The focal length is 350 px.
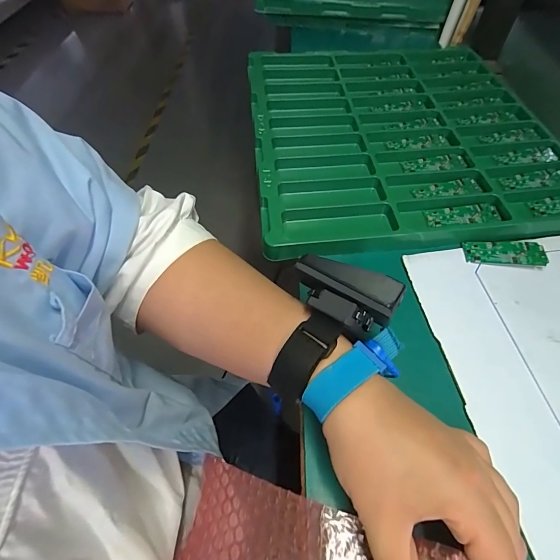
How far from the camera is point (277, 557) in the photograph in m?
0.220

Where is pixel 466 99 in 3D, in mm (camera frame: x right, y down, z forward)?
(265, -256, 456)

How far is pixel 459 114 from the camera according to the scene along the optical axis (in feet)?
1.436

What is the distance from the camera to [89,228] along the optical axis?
22.9 centimetres

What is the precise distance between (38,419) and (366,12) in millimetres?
727

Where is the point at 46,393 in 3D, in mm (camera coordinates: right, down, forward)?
(-100, 48, 162)

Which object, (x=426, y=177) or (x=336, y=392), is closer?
(x=336, y=392)

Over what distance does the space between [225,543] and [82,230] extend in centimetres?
23.1

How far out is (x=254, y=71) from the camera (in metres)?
0.523

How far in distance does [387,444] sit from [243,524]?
13.2 centimetres

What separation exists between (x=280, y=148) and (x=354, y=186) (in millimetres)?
107

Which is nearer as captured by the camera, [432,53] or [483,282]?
[483,282]

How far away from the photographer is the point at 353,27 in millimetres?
607

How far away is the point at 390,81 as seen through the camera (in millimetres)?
484

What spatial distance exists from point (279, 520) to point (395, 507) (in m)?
0.088

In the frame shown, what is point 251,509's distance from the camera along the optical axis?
24.8 centimetres

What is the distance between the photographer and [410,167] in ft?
1.284

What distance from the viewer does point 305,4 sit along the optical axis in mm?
585

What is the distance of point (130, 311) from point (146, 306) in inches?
0.84

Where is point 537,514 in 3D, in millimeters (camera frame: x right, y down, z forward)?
(159, 144, 211)

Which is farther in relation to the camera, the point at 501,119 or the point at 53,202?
the point at 501,119

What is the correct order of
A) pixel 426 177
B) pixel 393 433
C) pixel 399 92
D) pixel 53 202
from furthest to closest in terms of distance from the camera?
pixel 399 92 > pixel 426 177 > pixel 53 202 > pixel 393 433

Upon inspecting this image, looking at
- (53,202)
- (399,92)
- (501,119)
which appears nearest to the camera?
(53,202)
